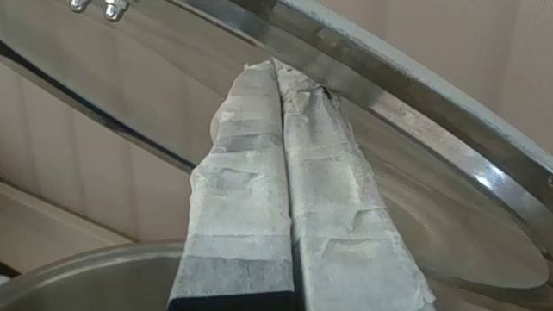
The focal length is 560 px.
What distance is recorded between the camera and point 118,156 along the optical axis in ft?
1.717

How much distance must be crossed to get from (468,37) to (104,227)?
1.363 ft

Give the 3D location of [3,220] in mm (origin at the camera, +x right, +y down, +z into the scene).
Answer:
(-303, 72, 607)

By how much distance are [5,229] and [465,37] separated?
0.508 m

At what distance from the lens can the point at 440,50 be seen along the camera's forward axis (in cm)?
32.9

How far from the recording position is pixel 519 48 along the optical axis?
30.8cm

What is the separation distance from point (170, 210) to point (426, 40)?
28.7cm

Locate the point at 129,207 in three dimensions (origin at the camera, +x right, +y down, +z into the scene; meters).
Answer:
(-0.144, 0.049, 0.545)

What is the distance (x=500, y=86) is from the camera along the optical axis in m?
0.322

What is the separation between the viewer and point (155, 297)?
0.413 meters

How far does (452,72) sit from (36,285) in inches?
11.73

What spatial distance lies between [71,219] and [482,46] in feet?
1.488

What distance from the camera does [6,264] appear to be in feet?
1.821

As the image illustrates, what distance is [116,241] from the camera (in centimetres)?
56.2

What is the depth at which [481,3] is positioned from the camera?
0.307m

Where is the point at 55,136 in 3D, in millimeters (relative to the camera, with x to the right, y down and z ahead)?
(-228, -20, 562)

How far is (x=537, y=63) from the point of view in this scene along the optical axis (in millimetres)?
307
